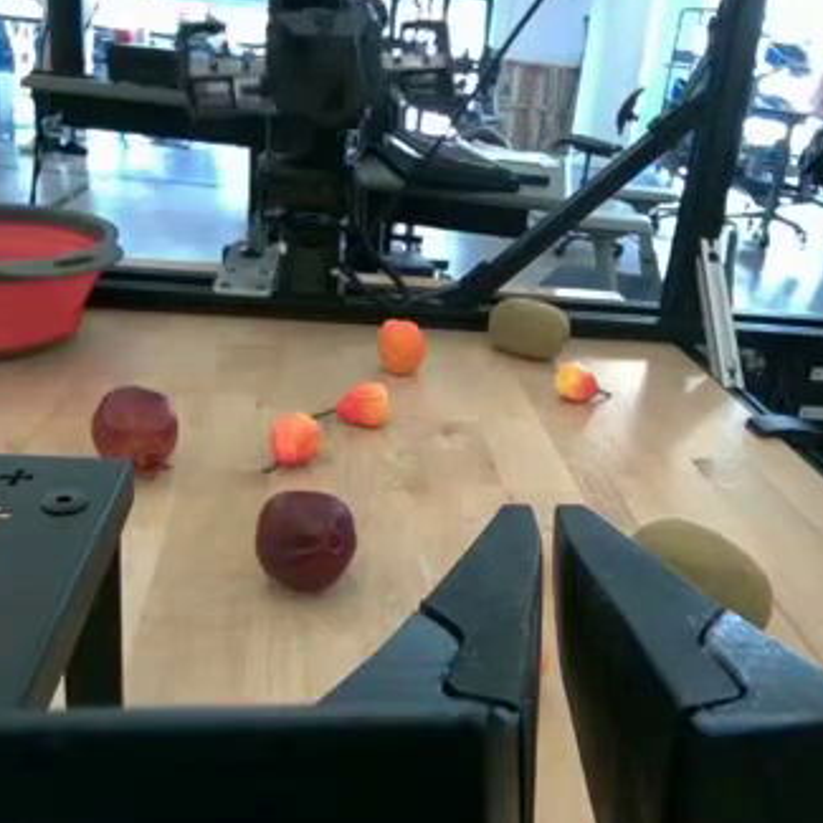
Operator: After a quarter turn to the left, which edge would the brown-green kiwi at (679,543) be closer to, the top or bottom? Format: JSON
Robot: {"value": "top"}
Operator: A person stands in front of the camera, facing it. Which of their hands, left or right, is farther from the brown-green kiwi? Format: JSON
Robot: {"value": "right"}
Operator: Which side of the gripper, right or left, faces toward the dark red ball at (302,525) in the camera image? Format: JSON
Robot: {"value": "left"}
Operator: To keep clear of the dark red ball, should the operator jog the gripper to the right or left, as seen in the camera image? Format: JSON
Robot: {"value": "right"}
